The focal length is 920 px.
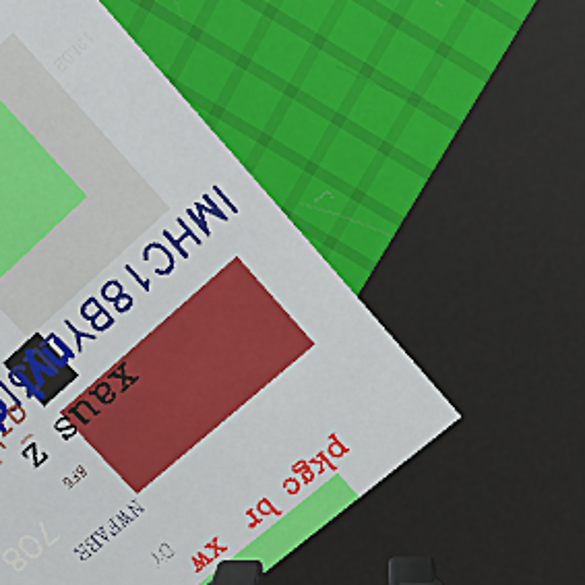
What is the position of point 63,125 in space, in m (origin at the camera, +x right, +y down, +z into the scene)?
(-0.047, -0.034, 0.193)

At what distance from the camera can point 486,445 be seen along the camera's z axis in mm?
196

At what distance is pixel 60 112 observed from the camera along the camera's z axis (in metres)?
0.19

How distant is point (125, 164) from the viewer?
0.635ft

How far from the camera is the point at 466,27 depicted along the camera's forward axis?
0.18 meters

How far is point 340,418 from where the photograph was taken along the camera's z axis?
0.20 m

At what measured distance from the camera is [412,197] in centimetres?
18.8

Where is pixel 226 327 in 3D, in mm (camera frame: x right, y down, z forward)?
(-14, 8, 197)

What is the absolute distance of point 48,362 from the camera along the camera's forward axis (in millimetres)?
203

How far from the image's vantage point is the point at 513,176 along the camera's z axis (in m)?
0.19

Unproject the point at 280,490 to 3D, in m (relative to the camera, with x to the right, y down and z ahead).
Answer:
(-0.003, 0.044, 0.202)

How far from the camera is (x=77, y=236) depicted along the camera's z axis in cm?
19.7
